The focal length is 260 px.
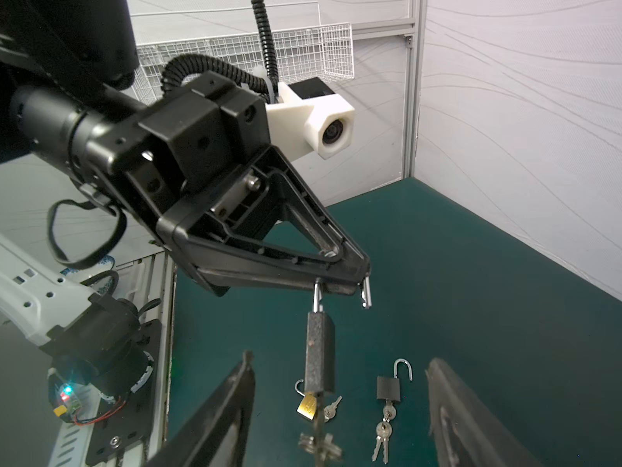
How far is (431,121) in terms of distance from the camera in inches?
27.40

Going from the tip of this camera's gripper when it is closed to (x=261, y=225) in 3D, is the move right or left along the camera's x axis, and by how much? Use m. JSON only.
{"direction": "left", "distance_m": 0.036}

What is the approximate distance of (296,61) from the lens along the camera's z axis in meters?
0.583

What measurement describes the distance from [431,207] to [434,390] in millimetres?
677

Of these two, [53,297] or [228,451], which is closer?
[228,451]

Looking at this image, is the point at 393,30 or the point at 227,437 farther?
the point at 393,30

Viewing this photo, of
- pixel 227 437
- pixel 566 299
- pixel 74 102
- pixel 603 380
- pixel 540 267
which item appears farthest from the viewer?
pixel 540 267

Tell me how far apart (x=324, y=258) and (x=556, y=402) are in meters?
0.417

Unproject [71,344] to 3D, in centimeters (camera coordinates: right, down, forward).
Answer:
(-27.9, 12.1, 35.1)

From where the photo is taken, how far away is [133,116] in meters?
0.106

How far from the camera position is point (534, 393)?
1.067ft

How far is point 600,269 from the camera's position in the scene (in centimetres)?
41.5

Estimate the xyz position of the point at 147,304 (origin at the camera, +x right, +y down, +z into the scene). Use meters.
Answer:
(-0.315, 0.129, 0.562)

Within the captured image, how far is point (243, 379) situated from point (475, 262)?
559 mm

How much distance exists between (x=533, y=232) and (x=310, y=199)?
0.612 m

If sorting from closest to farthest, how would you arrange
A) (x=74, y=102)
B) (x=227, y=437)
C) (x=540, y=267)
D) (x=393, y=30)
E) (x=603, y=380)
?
1. (x=227, y=437)
2. (x=74, y=102)
3. (x=603, y=380)
4. (x=540, y=267)
5. (x=393, y=30)

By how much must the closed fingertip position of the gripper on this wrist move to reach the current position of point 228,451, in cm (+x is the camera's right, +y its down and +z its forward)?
(-3.5, 1.4, -1.1)

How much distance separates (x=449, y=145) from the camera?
2.178 ft

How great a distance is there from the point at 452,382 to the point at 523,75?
602 millimetres

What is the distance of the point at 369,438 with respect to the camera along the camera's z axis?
330 mm

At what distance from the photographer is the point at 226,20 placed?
52.1 cm

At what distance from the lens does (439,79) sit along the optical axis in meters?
0.630

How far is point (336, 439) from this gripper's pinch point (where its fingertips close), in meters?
0.313

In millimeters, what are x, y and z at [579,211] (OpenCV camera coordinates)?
(487, -38, 420)

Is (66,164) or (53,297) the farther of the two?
(53,297)

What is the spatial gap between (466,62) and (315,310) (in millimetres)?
681

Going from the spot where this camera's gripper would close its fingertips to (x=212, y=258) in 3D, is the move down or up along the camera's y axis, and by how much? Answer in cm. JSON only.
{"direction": "up", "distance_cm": 3.8}
